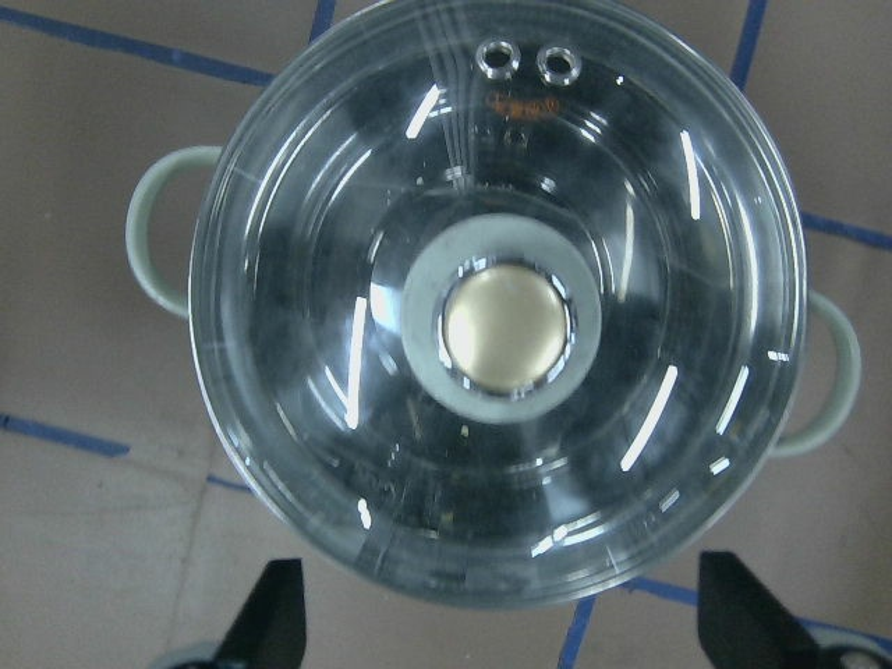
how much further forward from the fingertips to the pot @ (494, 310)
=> Close to 4.3 centimetres.
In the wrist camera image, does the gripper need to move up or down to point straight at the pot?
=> Up from the camera's view.
